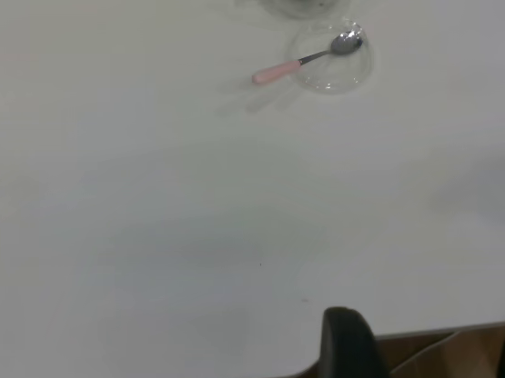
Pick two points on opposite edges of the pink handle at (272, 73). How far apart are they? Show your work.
Physical span: about 5.4 cm
Endpoints: (252, 80), (300, 64)
Apparent span = sqrt((300 - 252)^2 + (80 - 64)^2) = 51 px
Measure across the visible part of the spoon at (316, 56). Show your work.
Physical span: about 12.0 cm
Endpoints: (259, 83), (360, 36)
Apparent span = sqrt((360 - 259)^2 + (83 - 36)^2) = 111 px
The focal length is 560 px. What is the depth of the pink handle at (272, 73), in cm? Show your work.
Depth = focal length * physical span / apparent span = 560 * 5.4 / 51 = 59.3 cm
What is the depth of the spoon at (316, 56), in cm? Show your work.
Depth = focal length * physical span / apparent span = 560 * 12.0 / 111 = 60.5 cm
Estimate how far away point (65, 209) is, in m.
0.517
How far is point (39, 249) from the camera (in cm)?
50.2
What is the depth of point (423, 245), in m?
0.494
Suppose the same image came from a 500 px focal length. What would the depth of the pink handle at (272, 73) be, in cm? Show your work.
Depth = focal length * physical span / apparent span = 500 * 5.4 / 51 = 52.9 cm
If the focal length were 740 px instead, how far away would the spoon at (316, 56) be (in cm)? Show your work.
Depth = focal length * physical span / apparent span = 740 * 12.0 / 111 = 80.0 cm
